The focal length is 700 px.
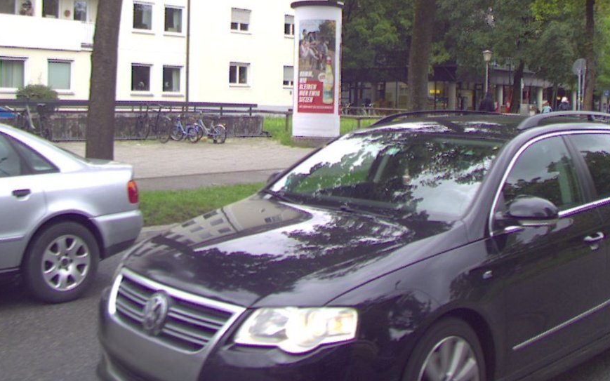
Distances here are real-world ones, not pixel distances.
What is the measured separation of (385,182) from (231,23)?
33.2 meters

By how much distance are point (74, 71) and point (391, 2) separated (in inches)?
931

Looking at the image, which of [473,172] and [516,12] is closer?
[473,172]

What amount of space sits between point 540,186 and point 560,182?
0.14 m

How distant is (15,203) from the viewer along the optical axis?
5023 mm

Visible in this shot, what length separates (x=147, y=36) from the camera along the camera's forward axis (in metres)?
33.1

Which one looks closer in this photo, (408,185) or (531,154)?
(531,154)

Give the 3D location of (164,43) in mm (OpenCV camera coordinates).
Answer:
(-7022, -7049, 33914)

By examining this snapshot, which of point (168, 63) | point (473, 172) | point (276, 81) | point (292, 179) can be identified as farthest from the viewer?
point (276, 81)

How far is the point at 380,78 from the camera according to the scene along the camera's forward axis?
169 feet

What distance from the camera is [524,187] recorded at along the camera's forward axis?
445 cm

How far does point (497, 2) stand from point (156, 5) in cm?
2180

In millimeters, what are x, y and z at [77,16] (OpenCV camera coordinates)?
(-11487, -8415, 33654)

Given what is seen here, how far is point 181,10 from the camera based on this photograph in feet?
114

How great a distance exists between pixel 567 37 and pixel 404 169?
125 feet

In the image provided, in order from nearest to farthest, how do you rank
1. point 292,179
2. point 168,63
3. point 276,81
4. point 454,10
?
point 292,179, point 168,63, point 276,81, point 454,10

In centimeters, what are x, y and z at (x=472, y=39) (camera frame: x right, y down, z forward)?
(1102, -960, 4637)

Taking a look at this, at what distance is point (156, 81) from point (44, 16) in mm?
6617

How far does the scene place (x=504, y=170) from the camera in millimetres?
3693

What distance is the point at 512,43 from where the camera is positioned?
43605 millimetres

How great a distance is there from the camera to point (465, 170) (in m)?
5.02

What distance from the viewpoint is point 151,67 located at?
110 ft

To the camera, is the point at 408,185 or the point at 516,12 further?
the point at 516,12
